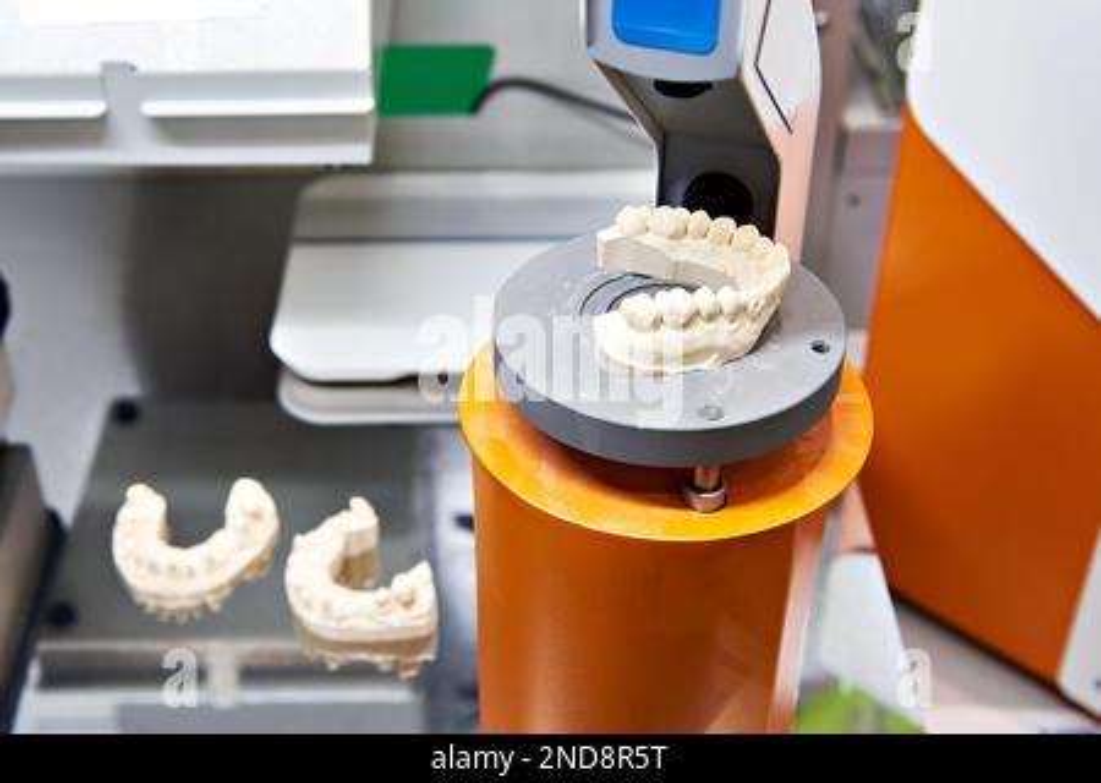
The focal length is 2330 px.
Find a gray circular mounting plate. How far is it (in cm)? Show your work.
Pixel: (659, 402)
Edge pixels: (495, 346), (835, 395)
Apparent span = √((835 − 495)² + (395 − 346)²) = 344 px
True span ≈ 11.0 cm
Distance = focal length × true span / apparent span = 2330 × 11.0 / 344 = 74.5 cm
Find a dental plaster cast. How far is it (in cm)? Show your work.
Pixel: (686, 314)
Edge pixels: (595, 319), (789, 265)
Apparent span = √((789 − 595)² + (319 − 265)²) = 201 px
True span ≈ 6.5 cm
Distance = focal length × true span / apparent span = 2330 × 6.5 / 201 = 75.3 cm
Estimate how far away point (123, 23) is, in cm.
86.4
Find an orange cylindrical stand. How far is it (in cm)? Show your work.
Pixel: (642, 576)
Edge pixels: (480, 590), (813, 561)
Apparent span = √((813 − 480)² + (590 − 561)²) = 334 px
True span ≈ 11.0 cm
Distance = focal length × true span / apparent span = 2330 × 11.0 / 334 = 76.7 cm
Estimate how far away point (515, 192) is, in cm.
108.9
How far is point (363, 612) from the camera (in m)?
0.914
